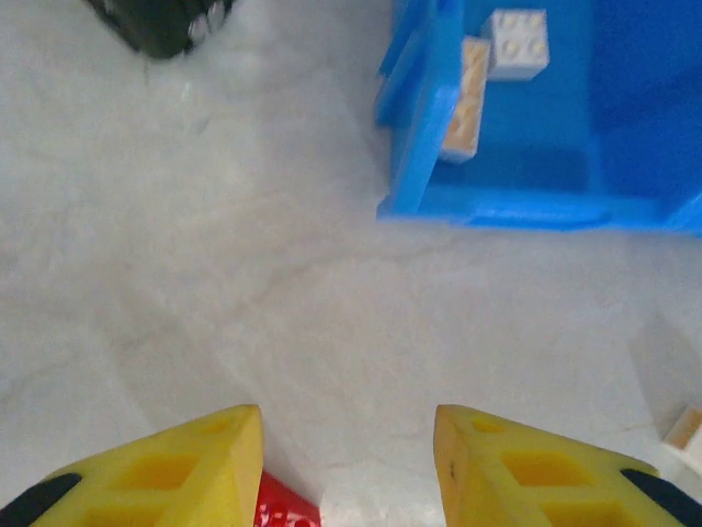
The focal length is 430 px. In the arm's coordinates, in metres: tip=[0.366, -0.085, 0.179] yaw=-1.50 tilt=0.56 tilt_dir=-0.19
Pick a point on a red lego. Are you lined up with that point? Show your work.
Red lego: at (280, 505)
Going straight down, the gripper lands at: (302, 349)
Gap right in the image ≈ -0.014 m
Gap up in the image ≈ -0.080 m
Image right, in the arm's axes = (cos(yaw), sin(yaw)) = (cos(-1.50), sin(-1.50)) = (0.071, -0.997)
Image up, in the arm's axes = (-sin(yaw), cos(yaw)) = (0.997, 0.071)
Move = gap right × image right + gap up × image up = -0.014 × (0.071, -0.997) + (-0.080) × (0.997, 0.071) = (-0.081, 0.008) m
Goal = tip + move = (0.366, -0.085) + (-0.081, 0.008) = (0.285, -0.077) m
Length of the move = √((-0.081)² + 0.008²) = 0.081 m
Lined up (within 0.02 m)? 0.081 ≥ 0.02, so no
